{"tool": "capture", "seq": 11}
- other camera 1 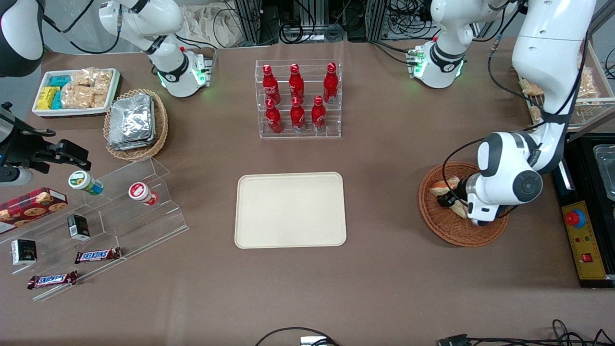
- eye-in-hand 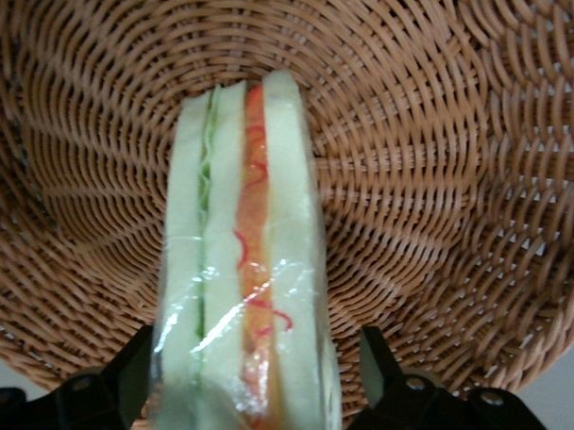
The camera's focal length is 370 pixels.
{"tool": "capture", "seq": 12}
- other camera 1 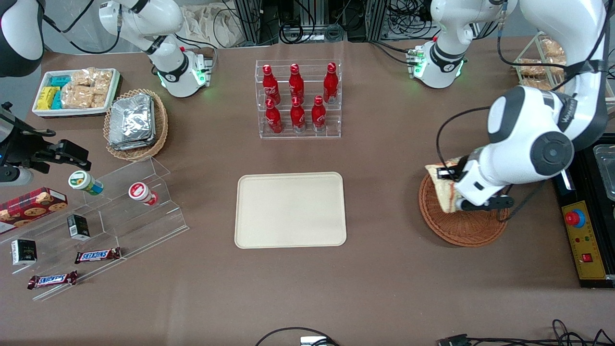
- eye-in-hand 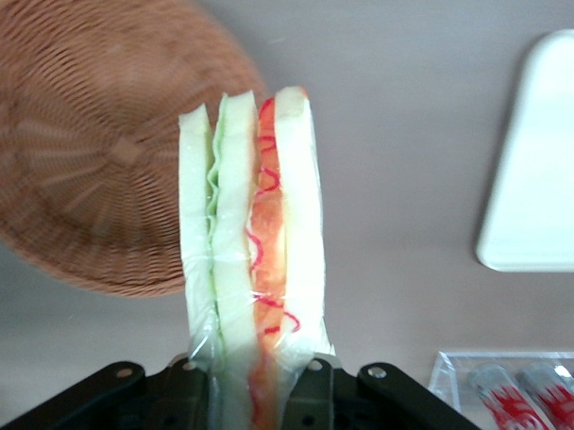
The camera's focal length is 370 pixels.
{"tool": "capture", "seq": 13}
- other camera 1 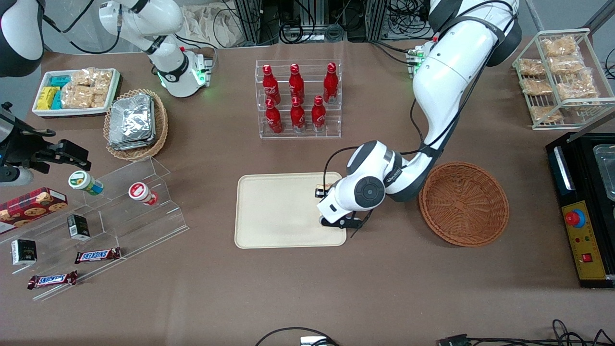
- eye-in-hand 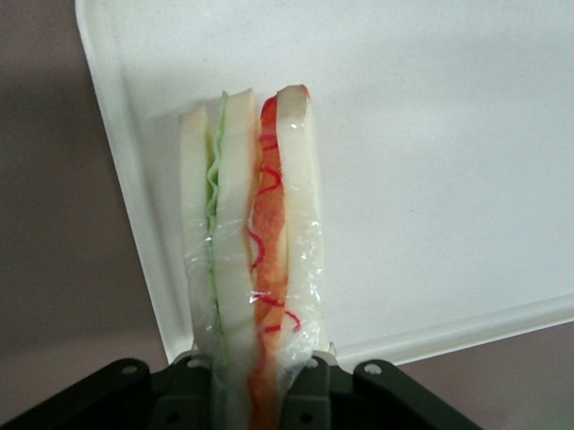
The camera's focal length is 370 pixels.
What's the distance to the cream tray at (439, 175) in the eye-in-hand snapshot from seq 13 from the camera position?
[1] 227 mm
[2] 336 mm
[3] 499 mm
1
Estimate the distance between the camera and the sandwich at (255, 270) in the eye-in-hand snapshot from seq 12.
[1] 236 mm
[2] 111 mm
2
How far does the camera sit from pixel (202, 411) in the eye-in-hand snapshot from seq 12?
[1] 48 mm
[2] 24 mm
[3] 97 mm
3
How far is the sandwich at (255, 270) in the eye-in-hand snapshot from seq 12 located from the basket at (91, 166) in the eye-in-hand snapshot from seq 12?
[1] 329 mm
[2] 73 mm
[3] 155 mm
1
